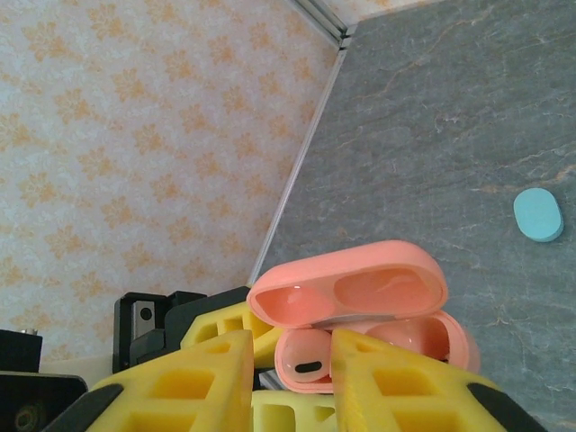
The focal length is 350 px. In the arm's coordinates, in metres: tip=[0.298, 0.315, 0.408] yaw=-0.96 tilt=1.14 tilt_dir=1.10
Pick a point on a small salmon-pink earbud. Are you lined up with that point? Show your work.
Small salmon-pink earbud: pixel (307, 351)
Where the gripper would land, going straight down: right of the picture
Error right in the picture ≈ -0.012 m
Error up in the picture ≈ 0.001 m
Picture right, in the arm's axes = (cos(yaw), sin(yaw)) = (cos(-0.96), sin(-0.96)) = (0.574, -0.819)
Picture up, in the arm's axes = (-sin(yaw), cos(yaw)) = (0.819, 0.574)
Move = error right · picture right + error up · picture up = -0.012 · (0.574, -0.819) + 0.001 · (0.819, 0.574) = (-0.006, 0.010) m
Goal = tip + move = (0.298, 0.315) + (-0.006, 0.010) = (0.292, 0.325) m
Length of the move = √((-0.006)² + 0.010²) = 0.012 m
Lined up (within 0.02 m)? 0.012 < 0.02, so yes
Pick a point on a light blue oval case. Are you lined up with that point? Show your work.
Light blue oval case: pixel (536, 211)
Where the gripper would land, going straight down: right of the picture
Error right in the picture ≈ 0.016 m, ignoring height (the point only appears left of the landing spot because of the viewpoint)
Error up in the picture ≈ 0.164 m
Picture right, in the arm's axes = (cos(yaw), sin(yaw)) = (cos(-0.96), sin(-0.96)) = (0.574, -0.819)
Picture up, in the arm's axes = (-sin(yaw), cos(yaw)) = (0.819, 0.574)
Move = error right · picture right + error up · picture up = 0.016 · (0.574, -0.819) + 0.164 · (0.819, 0.574) = (0.143, 0.081) m
Goal = tip + move = (0.298, 0.315) + (0.143, 0.081) = (0.441, 0.396) m
Length of the move = √(0.143² + 0.081²) = 0.164 m
Lined up (within 0.02 m)? 0.164 ≥ 0.02, so no
